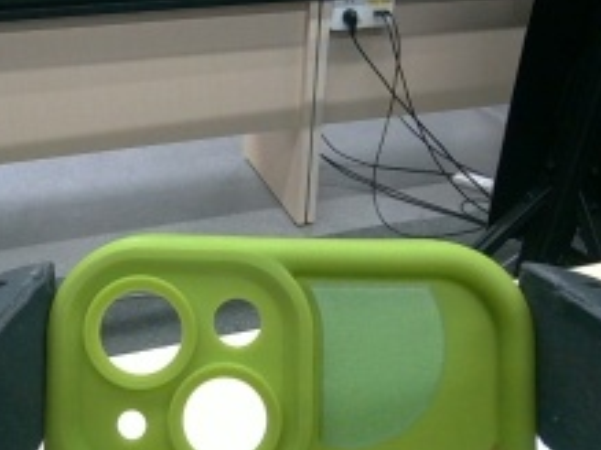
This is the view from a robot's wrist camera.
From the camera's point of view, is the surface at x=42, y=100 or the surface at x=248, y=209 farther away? The surface at x=248, y=209
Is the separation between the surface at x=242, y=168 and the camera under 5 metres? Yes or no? Yes
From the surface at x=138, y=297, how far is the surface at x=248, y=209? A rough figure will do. About 0.5 metres
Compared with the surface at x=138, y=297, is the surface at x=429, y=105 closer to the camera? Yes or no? No
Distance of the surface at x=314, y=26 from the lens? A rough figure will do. About 1.5 metres
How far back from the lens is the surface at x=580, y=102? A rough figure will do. About 1.4 metres
